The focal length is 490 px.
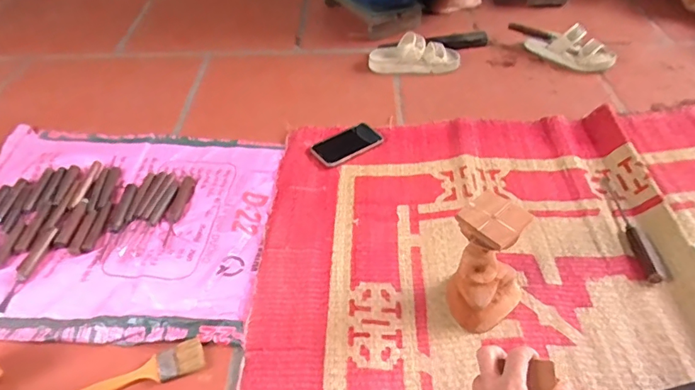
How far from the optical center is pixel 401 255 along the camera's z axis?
826 millimetres

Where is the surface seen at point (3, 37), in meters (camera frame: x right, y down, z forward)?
(-0.917, -0.420, 1.296)

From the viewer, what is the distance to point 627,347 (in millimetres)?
702

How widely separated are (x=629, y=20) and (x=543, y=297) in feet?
2.519

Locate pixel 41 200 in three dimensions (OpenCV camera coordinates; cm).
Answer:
(-57.8, 1.0, 91.7)

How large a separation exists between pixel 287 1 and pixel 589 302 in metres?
1.169

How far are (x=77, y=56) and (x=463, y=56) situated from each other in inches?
38.57

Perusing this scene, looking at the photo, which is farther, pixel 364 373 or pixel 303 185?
pixel 303 185

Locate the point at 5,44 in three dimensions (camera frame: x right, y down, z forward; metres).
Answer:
(-0.895, -0.394, 1.274)

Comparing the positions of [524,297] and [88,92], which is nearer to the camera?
[524,297]

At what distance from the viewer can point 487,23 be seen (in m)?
1.276

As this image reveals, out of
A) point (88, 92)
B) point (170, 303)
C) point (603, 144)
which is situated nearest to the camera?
point (170, 303)

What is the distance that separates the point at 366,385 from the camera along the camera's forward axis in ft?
2.196

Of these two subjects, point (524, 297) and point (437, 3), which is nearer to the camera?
point (524, 297)

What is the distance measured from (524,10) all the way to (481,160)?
2.290 ft

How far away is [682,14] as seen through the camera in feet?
3.850

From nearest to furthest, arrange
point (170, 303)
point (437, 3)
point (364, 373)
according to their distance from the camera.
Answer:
point (364, 373) < point (170, 303) < point (437, 3)

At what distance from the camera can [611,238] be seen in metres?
0.828

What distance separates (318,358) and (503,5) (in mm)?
1232

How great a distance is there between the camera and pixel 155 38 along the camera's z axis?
1332 mm

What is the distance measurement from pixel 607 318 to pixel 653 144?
426 millimetres

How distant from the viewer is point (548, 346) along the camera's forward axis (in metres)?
0.704

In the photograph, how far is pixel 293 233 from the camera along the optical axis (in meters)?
0.852
